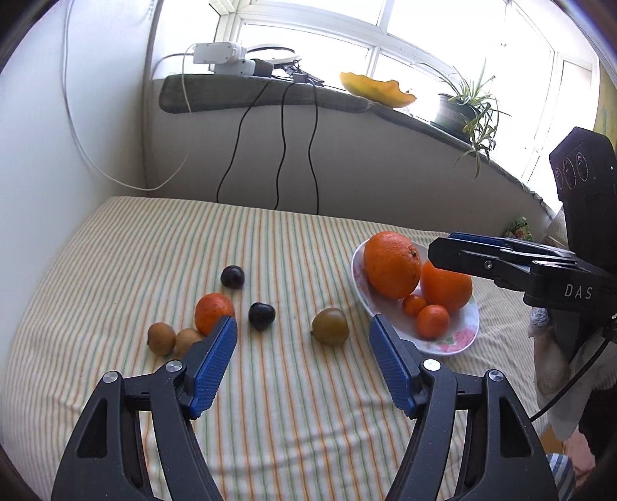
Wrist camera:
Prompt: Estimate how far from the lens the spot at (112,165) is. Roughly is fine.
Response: The spot at (112,165) sits about 29 centimetres away.

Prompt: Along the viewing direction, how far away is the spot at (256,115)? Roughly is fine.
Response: I'd say 38 centimetres.

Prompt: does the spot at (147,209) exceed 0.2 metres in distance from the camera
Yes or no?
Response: Yes.

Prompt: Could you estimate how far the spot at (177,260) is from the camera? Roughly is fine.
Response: I'd say 24 centimetres.

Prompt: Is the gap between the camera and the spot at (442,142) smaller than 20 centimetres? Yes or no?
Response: No.

